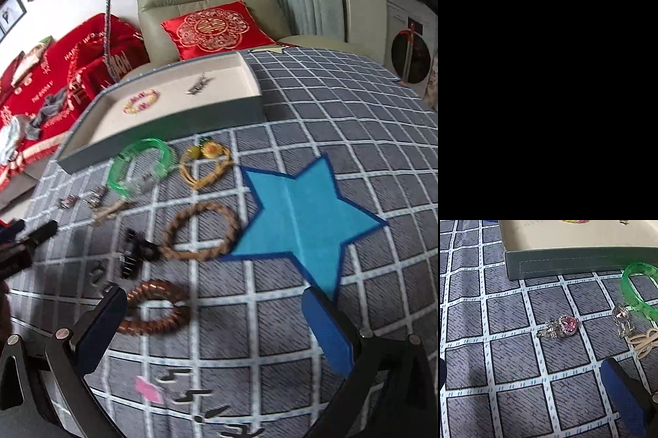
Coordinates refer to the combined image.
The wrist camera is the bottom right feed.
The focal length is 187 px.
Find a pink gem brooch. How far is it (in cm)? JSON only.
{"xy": [561, 326], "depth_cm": 14.7}
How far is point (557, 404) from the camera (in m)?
0.115
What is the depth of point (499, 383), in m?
0.126
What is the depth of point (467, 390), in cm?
12.1
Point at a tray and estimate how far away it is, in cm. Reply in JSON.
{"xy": [597, 262], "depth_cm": 17.6}
